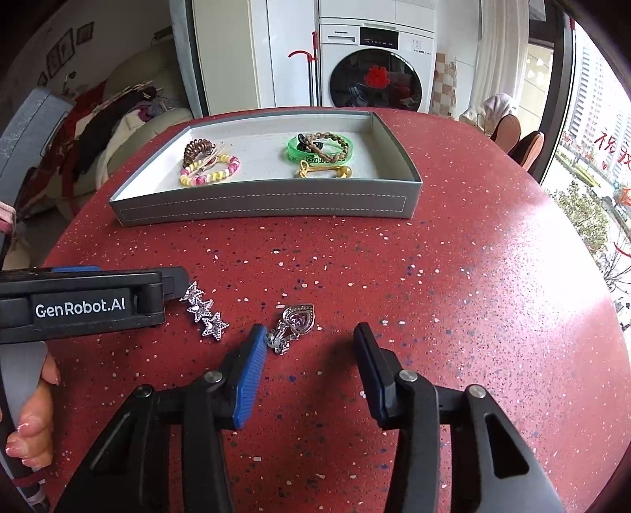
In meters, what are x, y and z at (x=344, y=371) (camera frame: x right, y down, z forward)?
(0.019, 0.053, 0.117)

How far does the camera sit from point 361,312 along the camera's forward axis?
5.46 inches

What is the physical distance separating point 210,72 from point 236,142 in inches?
35.53

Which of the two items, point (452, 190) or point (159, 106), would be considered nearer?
point (452, 190)

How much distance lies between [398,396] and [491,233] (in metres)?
0.20

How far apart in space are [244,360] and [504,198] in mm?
322

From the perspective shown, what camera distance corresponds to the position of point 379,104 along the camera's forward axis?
41.16 inches

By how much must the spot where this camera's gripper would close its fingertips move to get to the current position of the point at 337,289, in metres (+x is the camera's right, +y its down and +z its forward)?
(0.017, -0.024, 0.020)

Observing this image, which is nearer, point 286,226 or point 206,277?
point 206,277

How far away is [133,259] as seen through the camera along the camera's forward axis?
17.4 cm

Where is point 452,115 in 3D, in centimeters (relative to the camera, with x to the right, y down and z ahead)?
(85.0, -90.8, 103.2)

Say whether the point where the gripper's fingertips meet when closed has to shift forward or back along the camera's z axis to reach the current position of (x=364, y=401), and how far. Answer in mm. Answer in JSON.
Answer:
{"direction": "back", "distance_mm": 23}

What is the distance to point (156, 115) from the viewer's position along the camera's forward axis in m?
0.81

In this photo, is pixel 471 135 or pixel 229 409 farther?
pixel 471 135

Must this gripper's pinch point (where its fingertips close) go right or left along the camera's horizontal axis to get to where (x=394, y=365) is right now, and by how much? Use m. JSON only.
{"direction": "right", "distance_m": 0.032}

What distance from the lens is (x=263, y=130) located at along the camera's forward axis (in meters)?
0.32

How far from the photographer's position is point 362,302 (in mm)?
142

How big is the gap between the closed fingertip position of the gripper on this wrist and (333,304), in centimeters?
2.5

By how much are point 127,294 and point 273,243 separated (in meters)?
0.11

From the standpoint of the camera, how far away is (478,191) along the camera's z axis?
223 millimetres

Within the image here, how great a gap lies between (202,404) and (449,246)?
190 mm

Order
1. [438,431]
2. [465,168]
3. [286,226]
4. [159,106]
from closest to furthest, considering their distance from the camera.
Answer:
1. [438,431]
2. [286,226]
3. [465,168]
4. [159,106]

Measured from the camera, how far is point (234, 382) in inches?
2.90

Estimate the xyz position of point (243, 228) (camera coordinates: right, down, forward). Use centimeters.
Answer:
(-5.3, -3.3, 18.8)

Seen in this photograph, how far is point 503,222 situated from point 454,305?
0.458 ft

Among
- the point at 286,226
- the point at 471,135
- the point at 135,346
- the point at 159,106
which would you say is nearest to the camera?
the point at 135,346

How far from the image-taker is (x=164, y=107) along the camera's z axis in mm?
854
